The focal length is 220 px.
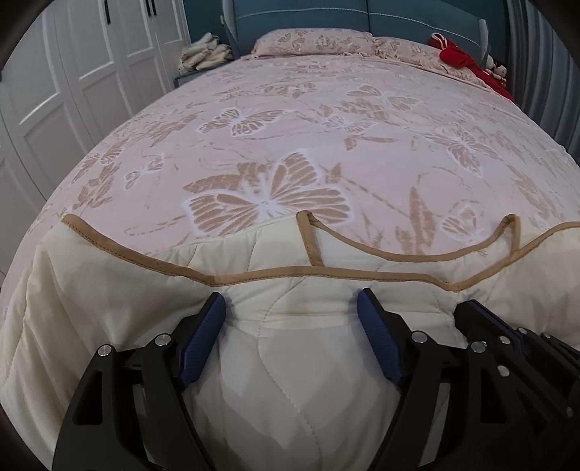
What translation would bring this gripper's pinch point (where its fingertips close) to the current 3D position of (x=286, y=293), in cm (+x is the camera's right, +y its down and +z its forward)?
(-0.1, -0.4, -1.5)

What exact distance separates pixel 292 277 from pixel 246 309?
0.030m

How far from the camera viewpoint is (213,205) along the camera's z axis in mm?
172

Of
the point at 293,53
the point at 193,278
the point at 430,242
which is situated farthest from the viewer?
the point at 293,53

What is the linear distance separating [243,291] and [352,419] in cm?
8.7

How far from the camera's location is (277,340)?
0.102 meters

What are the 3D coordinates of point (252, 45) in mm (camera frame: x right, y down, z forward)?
(-248, -1273, 1077)

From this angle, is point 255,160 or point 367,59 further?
point 367,59

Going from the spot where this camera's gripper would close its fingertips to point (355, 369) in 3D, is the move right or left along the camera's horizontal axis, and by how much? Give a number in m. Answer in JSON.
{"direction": "right", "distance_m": 0.031}

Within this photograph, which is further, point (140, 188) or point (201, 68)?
point (201, 68)

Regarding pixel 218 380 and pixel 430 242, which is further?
pixel 430 242

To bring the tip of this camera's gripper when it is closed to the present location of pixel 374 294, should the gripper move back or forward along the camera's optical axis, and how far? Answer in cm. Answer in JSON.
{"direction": "back", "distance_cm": 2.6}

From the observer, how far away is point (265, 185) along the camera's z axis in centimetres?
18.2

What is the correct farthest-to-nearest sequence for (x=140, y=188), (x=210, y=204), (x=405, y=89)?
(x=405, y=89) → (x=140, y=188) → (x=210, y=204)

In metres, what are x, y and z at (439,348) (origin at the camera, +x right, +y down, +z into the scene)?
(0.055, 0.042, 0.061)

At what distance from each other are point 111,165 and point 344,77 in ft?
1.764

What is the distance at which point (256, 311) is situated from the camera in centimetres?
11.2

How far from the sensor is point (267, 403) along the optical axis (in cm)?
7.9

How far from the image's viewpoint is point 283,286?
0.117 metres

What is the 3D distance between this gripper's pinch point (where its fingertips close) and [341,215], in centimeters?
6.5

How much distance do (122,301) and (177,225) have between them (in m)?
0.096

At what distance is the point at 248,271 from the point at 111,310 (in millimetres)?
78

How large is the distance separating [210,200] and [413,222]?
16.1 centimetres

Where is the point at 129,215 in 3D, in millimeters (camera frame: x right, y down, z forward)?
(-156, -20, 176)

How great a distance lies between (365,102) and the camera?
12.11 inches

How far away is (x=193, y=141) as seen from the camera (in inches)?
10.09

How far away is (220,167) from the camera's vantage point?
8.16 inches
